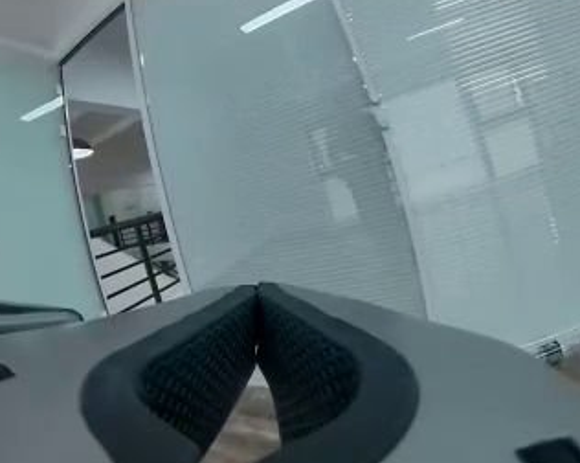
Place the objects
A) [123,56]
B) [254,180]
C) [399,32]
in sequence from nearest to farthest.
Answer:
[399,32] < [254,180] < [123,56]

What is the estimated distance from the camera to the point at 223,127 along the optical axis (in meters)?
1.129

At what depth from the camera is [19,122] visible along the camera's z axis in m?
1.257

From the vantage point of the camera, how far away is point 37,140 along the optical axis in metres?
1.392

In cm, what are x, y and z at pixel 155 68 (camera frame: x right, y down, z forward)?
(-70.9, -81.7, 116.5)

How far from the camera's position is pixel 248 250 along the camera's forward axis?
124.7cm

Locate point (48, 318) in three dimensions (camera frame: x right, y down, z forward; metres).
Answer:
(-0.146, 0.065, 0.142)

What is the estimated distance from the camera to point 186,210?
1.306 metres

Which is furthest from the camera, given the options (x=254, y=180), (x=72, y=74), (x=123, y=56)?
(x=72, y=74)

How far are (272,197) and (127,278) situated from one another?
1842 mm

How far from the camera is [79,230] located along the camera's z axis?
1712mm

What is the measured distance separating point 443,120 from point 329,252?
25.68 inches

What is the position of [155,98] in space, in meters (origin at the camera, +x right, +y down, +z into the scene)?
(-0.701, -0.659, 1.207)

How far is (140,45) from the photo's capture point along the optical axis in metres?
1.158

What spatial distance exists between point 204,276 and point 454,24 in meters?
1.525

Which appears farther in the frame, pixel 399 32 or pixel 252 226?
pixel 252 226

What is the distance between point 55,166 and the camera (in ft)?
5.033

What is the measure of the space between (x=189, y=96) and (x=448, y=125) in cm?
111.6

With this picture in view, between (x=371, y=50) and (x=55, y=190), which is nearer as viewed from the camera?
(x=371, y=50)

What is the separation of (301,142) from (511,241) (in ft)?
2.858

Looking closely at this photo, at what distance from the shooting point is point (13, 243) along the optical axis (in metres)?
1.289

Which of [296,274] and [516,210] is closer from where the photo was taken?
[516,210]

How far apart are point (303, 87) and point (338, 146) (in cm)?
27.2
